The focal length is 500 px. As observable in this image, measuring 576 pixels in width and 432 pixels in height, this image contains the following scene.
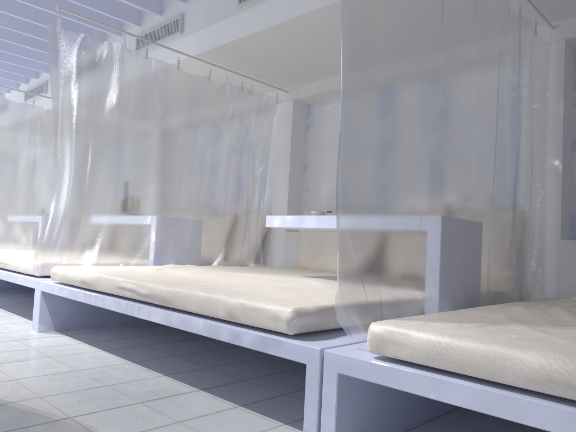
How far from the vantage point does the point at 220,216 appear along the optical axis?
13.2 ft

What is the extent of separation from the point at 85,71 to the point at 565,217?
3.08 metres

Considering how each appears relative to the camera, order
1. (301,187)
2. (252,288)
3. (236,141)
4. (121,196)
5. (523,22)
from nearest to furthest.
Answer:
(252,288), (523,22), (121,196), (236,141), (301,187)

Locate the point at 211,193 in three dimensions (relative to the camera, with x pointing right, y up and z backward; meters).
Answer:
(-0.59, 0.18, -3.87)

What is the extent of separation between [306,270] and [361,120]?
2.23 meters

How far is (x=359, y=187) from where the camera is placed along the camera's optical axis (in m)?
1.60

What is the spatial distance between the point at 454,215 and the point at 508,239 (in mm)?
561

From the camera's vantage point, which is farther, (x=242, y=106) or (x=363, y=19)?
(x=242, y=106)

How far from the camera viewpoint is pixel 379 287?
1601 mm

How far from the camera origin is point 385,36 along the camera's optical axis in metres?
1.69

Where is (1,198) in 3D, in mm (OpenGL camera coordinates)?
(-2764, 165, -4811)

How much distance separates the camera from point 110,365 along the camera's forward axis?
229 cm

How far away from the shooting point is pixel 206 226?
12.6ft

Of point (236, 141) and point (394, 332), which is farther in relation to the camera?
point (236, 141)

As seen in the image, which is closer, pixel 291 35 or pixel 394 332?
pixel 394 332

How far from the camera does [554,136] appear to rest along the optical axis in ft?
9.64

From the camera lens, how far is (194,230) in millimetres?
3792

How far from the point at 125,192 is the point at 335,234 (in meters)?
1.54

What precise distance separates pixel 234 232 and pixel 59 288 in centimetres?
157

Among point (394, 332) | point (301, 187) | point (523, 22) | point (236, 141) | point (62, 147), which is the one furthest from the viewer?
point (301, 187)

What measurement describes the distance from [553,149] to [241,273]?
198cm

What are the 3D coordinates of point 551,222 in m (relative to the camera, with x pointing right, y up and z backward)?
(1.54, -0.04, -2.91)

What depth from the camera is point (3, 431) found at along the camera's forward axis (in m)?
1.48
